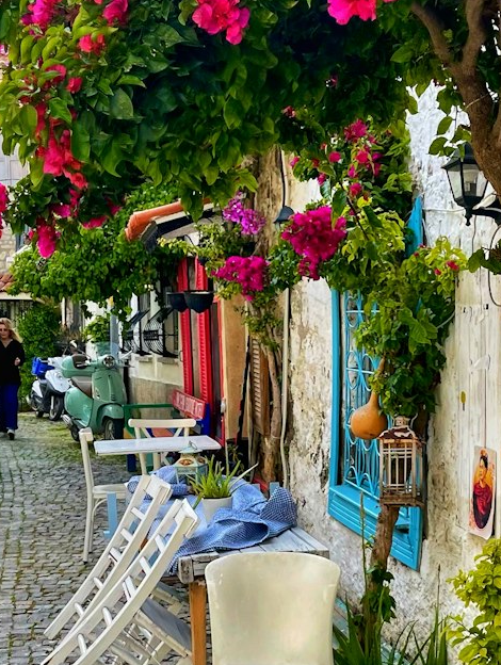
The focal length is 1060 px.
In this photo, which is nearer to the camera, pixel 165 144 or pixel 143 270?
pixel 165 144

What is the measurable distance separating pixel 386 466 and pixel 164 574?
109cm

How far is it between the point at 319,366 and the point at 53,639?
2.41 meters

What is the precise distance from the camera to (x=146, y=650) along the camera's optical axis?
16.6 feet

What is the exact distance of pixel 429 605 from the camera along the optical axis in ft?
16.0

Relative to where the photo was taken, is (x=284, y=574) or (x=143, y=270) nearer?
(x=284, y=574)

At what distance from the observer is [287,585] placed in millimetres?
4179

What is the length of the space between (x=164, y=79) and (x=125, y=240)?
9.79 m

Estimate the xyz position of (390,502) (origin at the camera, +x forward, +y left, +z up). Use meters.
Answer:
(4.77, -0.63, -0.77)

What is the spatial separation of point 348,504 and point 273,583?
2.04 meters

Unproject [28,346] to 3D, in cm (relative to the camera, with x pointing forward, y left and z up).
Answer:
(2171, 450, -29)

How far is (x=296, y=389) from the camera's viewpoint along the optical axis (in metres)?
7.70

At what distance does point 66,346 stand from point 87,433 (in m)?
14.4

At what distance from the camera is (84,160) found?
292cm

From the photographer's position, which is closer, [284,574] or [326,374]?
[284,574]

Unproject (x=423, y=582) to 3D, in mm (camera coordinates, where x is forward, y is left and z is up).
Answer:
(4941, -810, -1169)

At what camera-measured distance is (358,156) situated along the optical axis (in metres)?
5.11

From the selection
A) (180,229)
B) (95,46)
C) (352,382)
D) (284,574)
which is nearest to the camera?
(95,46)

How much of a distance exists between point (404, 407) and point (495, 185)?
176cm

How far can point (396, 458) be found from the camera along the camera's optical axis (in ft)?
15.6

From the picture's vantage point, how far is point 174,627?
4.88 metres

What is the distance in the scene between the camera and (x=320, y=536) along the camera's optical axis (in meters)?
6.89

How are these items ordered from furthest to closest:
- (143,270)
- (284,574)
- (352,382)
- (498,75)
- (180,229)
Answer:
(143,270) > (180,229) > (352,382) > (284,574) > (498,75)
